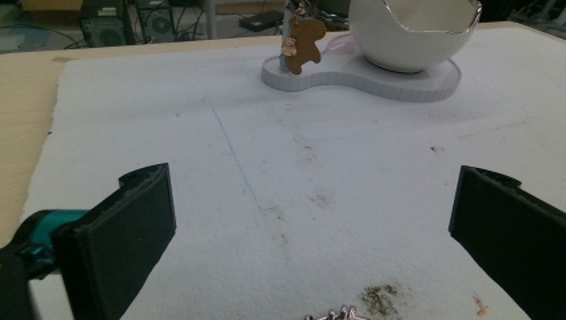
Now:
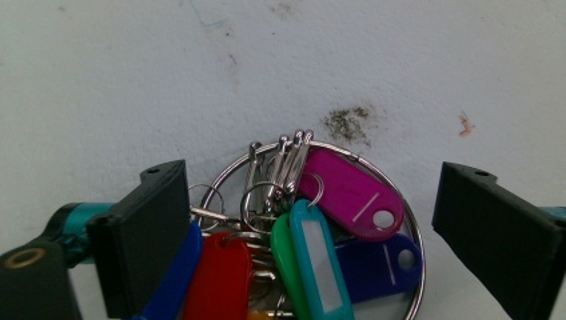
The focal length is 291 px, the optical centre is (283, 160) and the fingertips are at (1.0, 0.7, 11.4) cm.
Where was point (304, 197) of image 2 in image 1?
out of view
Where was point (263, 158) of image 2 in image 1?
out of view
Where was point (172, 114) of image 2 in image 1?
[236, 283]
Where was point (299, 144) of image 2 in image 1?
[345, 318]
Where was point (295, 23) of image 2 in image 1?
[330, 211]
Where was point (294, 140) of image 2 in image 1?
[340, 315]
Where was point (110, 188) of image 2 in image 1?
out of view
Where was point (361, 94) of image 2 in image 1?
[388, 272]
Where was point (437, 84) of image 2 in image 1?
[447, 266]
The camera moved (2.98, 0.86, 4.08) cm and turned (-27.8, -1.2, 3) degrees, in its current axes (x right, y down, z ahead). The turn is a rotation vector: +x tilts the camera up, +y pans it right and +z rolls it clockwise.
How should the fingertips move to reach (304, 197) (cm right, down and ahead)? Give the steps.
Match in image 1: out of view, so can't triangulate
Depth by eye ≈ 11.4 cm
Right of the camera = (x - centre x) * depth / focal length = (304 - 283) * 11.4 / 291 = 0.8 cm
Down from the camera = (y - centre y) * depth / focal length = (197 - 160) * 11.4 / 291 = 1.4 cm
Offset = (right, down, depth) - fingertips = (0.8, 1.4, 11.4) - (1.0, 0.7, 11.4) = (-0.2, 0.7, 0.0) cm
Between the fingers? yes
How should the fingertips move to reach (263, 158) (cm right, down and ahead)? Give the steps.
Match in image 1: out of view, so can't triangulate
Depth by eye ≈ 12.1 cm
Right of the camera = (x - centre x) * depth / focal length = (263 - 283) * 12.1 / 291 = -0.8 cm
Down from the camera = (y - centre y) * depth / focal length = (158 - 160) * 12.1 / 291 = -0.1 cm
Offset = (right, down, depth) - fingertips = (-0.8, -0.1, 12.1) - (1.0, 0.7, 11.4) = (-1.8, -0.8, 0.7) cm
Between the fingers? maybe
